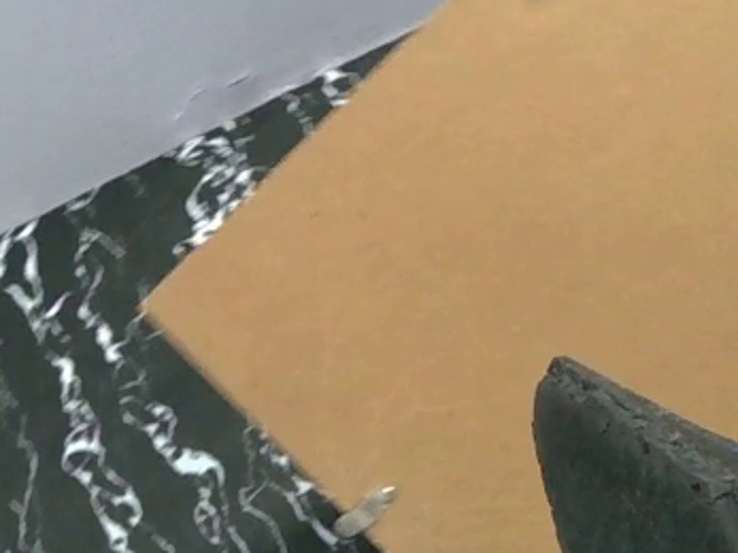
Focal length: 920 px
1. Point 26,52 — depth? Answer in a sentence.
From the viewpoint of this photo, point 26,52 is 55.7 cm away.
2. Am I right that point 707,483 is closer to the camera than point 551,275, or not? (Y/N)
Y.
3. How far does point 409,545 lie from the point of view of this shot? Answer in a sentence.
Seen from the camera, point 409,545 lies at a depth of 31.1 cm.
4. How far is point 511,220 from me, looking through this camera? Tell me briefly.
The scene depth at point 511,220 is 29.0 cm.
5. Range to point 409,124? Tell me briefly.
The camera's distance to point 409,124 comes out to 28.8 cm.
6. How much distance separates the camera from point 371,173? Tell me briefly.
The range from the camera to point 371,173 is 29.2 cm.
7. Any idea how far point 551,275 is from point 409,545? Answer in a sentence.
The real-world distance between point 551,275 and point 409,545 is approximately 10.2 cm.
